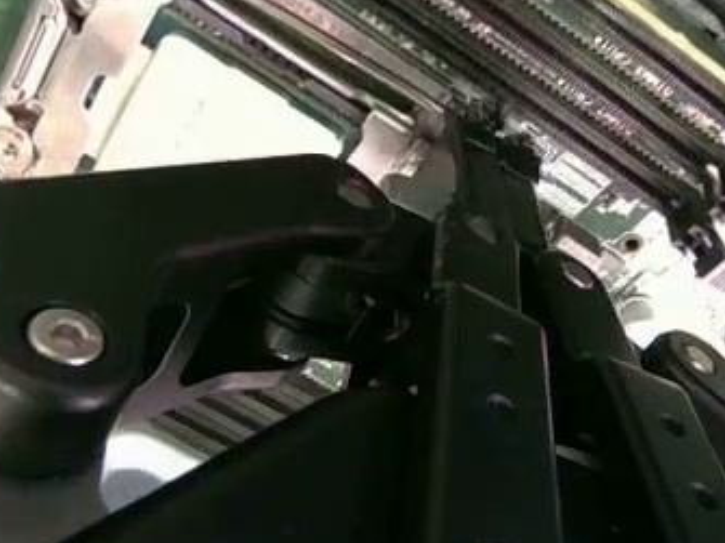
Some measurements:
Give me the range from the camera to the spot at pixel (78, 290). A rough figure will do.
The depth is 8 centimeters.
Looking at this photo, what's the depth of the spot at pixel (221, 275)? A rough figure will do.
I'd estimate 9 centimeters.
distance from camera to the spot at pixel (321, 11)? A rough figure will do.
Estimated at 15 centimeters.
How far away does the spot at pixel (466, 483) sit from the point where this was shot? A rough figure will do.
It's 7 centimeters away.
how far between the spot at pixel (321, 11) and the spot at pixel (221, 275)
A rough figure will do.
They're about 7 centimeters apart.
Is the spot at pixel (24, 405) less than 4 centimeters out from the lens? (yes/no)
No.
